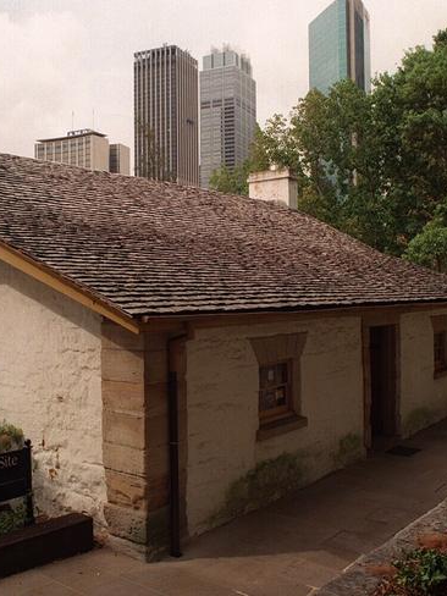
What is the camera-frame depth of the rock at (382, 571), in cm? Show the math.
Edges: (366, 570), (395, 570)
True span across the view ≈ 22.7 cm
Apparent span = 395 − 366 = 29 px
Focal length ≈ 630 px
Depth = focal length × true span ÷ apparent span = 630 × 22.7 ÷ 29 = 493.1 cm
